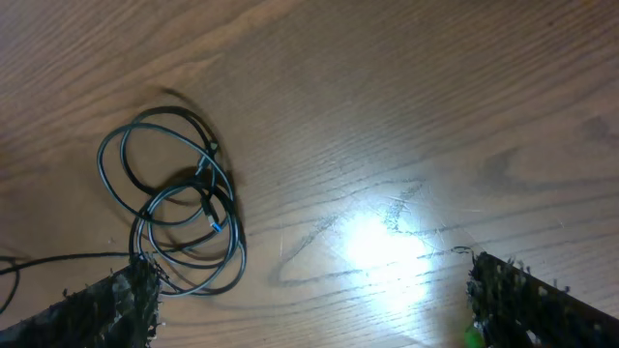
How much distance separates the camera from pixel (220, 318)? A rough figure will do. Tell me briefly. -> The camera's distance to pixel (220, 318) comes out to 38 centimeters.
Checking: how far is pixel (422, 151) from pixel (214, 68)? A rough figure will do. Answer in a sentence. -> A string stretched from pixel (422, 151) to pixel (214, 68) would measure 20 centimeters.
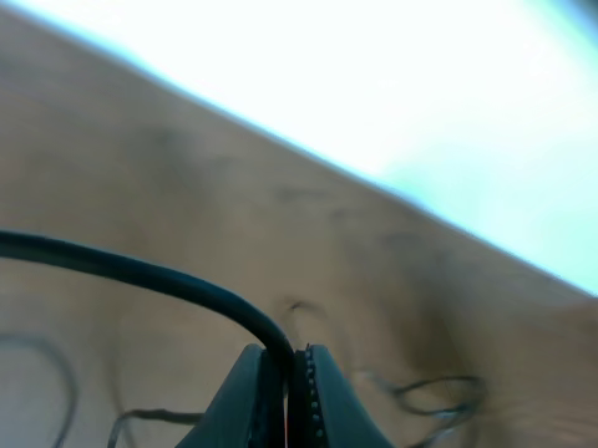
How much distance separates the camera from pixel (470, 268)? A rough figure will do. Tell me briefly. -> The camera's distance to pixel (470, 268) comes out to 79 centimeters.
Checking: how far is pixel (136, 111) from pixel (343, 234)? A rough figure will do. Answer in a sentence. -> A string stretched from pixel (136, 111) to pixel (343, 234) would measure 36 centimeters.
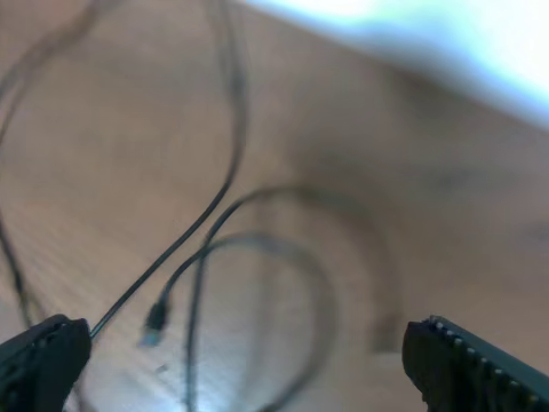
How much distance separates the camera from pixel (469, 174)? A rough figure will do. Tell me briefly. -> The camera's distance to pixel (469, 174) comes out to 32 centimeters.
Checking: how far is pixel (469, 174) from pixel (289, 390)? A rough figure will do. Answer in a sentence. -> A string stretched from pixel (469, 174) to pixel (289, 390) would measure 22 centimeters.
